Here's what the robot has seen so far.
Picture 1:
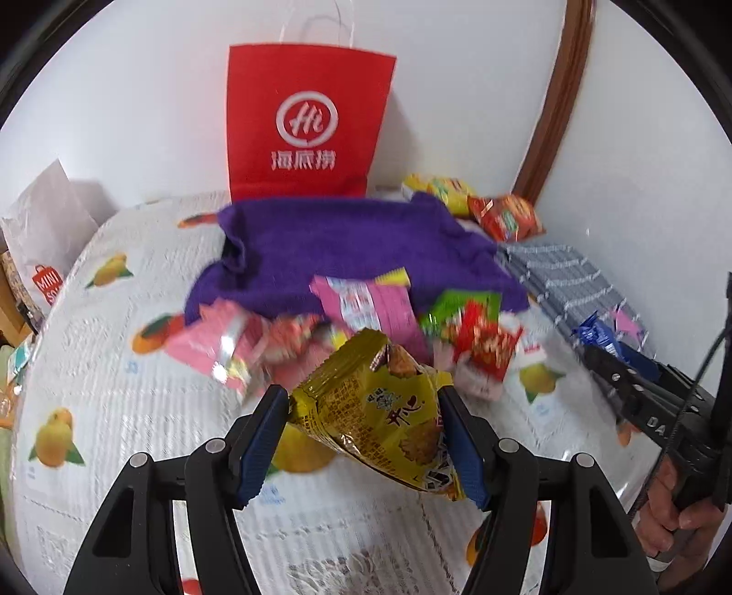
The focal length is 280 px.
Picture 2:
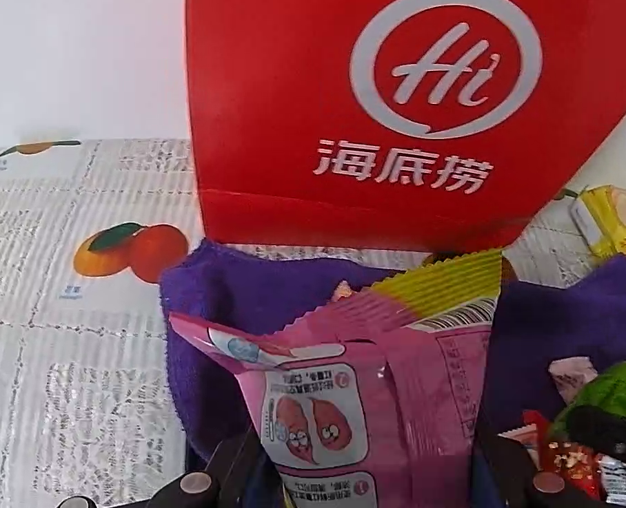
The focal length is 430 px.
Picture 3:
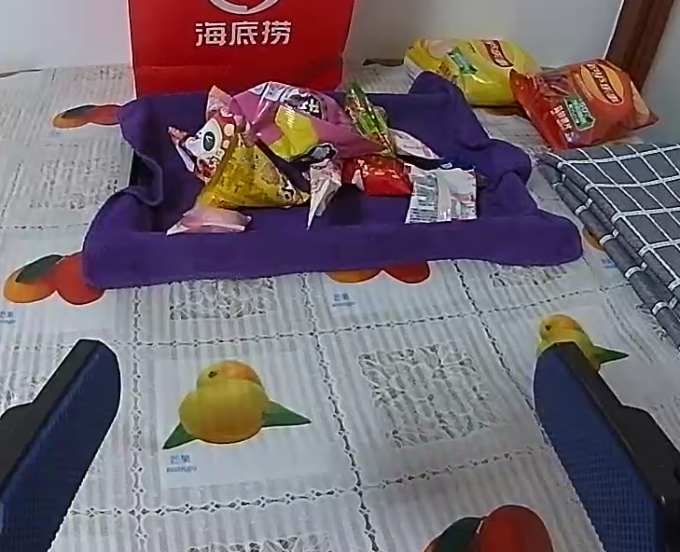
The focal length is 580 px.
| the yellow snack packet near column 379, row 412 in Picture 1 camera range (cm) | 9.4 |
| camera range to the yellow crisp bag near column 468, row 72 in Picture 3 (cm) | 61.5 |
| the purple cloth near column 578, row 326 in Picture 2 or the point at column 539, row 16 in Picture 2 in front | point at column 539, row 16 in Picture 2 |
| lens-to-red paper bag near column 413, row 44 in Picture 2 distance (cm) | 15.5 |
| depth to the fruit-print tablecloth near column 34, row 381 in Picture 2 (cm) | 20.4 |
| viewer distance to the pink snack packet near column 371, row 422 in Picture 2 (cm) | 8.0 |
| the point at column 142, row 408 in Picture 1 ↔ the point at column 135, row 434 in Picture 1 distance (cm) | 2.4 |
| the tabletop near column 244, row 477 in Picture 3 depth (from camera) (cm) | 31.1 |
